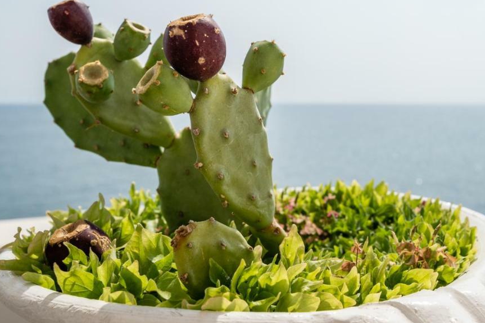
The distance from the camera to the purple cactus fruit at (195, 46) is 0.691 m.
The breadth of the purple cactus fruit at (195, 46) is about 0.050 m.
